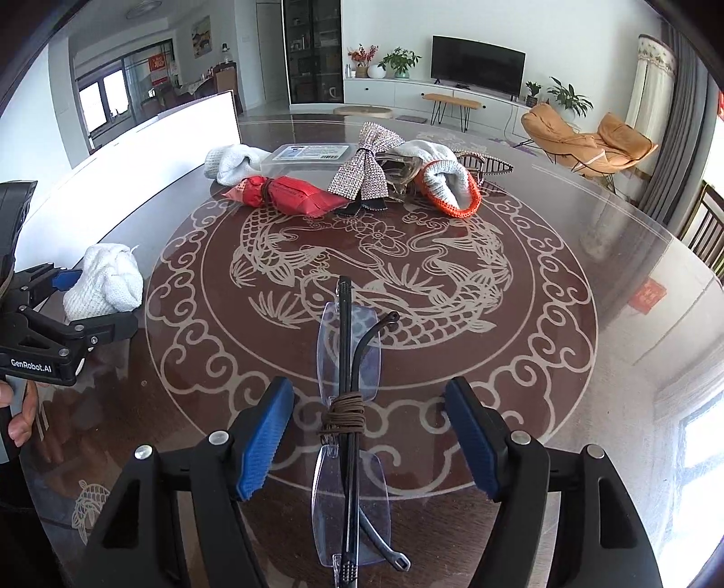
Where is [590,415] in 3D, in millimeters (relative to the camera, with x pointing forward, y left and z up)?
(109, -124, -58)

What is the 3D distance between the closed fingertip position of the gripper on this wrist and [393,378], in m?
0.012

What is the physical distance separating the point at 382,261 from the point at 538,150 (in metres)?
2.338

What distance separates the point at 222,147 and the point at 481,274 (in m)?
0.293

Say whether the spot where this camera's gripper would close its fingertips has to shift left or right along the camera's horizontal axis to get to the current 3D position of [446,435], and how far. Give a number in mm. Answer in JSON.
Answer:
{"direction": "right", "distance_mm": 34}

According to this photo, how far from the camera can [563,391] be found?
120 mm

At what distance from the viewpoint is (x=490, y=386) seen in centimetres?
12.6

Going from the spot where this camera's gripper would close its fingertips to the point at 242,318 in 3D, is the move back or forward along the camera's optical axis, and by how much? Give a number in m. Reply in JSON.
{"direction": "forward", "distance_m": 0.024}

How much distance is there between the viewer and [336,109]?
240.7 cm

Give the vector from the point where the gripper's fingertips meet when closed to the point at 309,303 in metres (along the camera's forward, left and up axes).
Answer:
(0.030, 0.034, 0.040)

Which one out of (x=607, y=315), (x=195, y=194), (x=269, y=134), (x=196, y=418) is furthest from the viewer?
(x=269, y=134)

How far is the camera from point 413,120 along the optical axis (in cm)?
215.2

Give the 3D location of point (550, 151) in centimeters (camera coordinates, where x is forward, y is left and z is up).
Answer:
(113.6, -104.7, 89.9)

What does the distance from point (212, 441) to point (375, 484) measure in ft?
0.222

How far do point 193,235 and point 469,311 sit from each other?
0.232 m

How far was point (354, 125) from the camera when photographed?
1.325 feet

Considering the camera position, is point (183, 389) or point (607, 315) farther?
point (607, 315)

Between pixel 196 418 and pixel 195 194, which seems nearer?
pixel 196 418

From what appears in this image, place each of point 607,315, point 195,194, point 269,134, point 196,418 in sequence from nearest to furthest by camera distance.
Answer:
point 196,418 → point 607,315 → point 195,194 → point 269,134

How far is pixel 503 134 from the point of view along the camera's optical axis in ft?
6.353

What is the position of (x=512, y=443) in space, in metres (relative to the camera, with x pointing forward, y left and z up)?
(0.067, -0.043, -0.040)

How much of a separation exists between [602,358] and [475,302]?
0.097 metres

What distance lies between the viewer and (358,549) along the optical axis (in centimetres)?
7.6

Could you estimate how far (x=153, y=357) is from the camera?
13.4 cm

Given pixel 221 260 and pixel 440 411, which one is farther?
pixel 221 260

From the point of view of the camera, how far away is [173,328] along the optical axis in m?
0.149

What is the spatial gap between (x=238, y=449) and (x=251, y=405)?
0.188 ft
